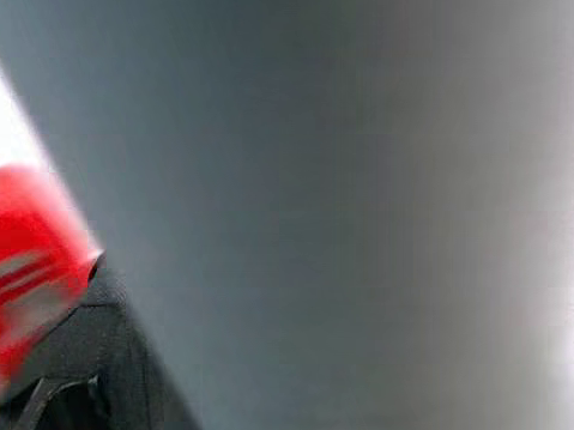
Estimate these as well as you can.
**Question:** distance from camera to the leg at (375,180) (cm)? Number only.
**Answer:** 4.0

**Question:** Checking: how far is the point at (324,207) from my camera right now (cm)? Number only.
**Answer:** 4.2

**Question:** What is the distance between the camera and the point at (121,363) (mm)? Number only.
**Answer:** 65

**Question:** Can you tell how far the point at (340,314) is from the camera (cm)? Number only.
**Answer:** 4.7

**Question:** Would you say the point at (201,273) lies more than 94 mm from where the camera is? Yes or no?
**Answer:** No

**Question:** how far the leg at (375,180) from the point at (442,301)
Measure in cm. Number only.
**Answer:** 1.5

